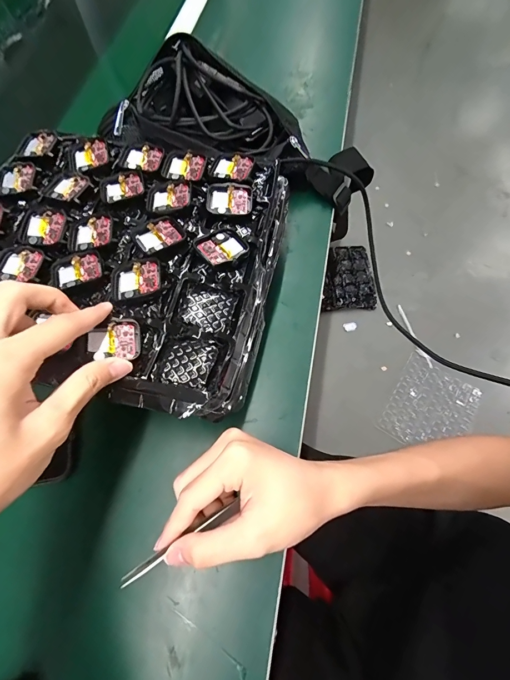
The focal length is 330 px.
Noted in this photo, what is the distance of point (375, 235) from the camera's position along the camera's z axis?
1328mm

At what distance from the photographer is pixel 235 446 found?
239 mm

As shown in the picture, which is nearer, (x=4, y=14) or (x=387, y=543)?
(x=387, y=543)

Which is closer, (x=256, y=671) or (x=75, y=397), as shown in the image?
(x=75, y=397)

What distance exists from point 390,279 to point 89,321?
1.203 metres

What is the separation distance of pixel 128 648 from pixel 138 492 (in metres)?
0.118

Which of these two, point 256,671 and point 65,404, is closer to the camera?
point 65,404

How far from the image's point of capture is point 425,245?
1.283m

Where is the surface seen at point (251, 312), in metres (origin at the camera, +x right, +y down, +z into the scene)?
(-0.003, -0.025, 0.293)

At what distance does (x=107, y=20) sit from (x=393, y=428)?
5.095ft

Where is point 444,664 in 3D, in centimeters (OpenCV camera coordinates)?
(22.0, 37.7, 37.8)

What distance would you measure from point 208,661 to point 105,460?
0.605 ft

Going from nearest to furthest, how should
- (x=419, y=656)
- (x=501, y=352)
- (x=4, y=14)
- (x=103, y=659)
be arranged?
(x=103, y=659), (x=419, y=656), (x=4, y=14), (x=501, y=352)

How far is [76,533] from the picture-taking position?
298 mm

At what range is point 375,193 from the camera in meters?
1.417

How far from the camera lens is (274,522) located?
22.9 centimetres

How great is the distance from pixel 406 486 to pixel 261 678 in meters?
0.187

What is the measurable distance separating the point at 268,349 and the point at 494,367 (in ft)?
3.566

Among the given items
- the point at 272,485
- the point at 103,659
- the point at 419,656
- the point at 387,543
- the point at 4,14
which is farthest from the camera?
the point at 4,14

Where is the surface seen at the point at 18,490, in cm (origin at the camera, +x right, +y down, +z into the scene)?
(-13.0, 8.3, 17.9)

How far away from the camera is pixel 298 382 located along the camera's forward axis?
0.346 meters

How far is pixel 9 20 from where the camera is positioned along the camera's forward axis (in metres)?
0.781

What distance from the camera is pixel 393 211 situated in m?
1.318
